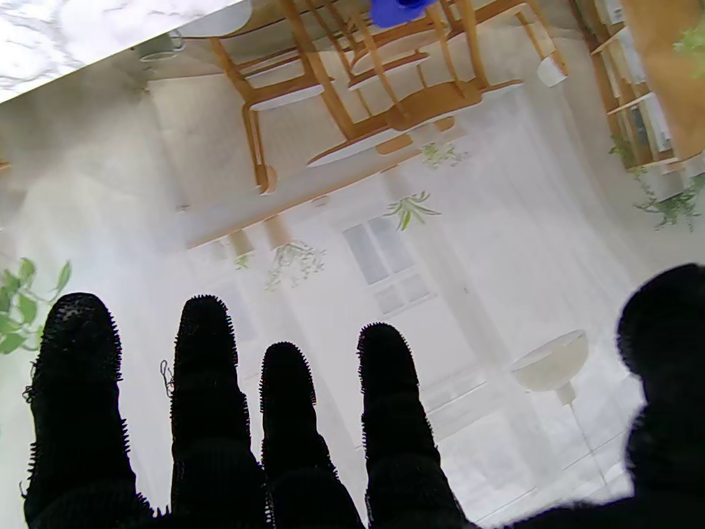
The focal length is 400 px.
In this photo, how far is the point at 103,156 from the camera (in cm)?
52.7

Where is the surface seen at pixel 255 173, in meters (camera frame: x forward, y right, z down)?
(0.632, -0.157, -0.146)

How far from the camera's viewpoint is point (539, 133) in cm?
74.4

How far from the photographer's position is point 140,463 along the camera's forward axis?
50.9 centimetres

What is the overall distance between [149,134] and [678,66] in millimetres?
961

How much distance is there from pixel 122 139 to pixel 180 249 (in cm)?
17.5

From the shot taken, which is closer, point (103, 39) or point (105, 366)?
point (105, 366)

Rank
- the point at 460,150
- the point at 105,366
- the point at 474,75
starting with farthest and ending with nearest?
1. the point at 474,75
2. the point at 460,150
3. the point at 105,366

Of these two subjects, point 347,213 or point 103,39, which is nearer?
point 103,39

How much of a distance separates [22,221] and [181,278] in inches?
8.31

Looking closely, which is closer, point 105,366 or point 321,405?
point 105,366

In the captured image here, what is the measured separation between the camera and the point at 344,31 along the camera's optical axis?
67.5cm

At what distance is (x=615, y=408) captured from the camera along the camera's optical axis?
64.7cm

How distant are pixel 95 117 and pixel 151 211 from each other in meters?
0.146

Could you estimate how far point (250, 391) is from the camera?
0.553m

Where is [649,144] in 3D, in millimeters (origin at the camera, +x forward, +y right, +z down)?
(795, 544, -221)

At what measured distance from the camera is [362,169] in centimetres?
66.2

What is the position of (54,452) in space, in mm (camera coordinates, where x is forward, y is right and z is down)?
(76, -62, 39)

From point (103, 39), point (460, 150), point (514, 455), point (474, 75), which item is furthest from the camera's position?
point (474, 75)

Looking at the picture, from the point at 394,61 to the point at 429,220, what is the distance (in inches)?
11.24

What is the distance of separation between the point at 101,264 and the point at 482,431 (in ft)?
1.932

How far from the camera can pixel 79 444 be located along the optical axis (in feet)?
0.257

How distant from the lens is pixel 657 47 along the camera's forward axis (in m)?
0.807
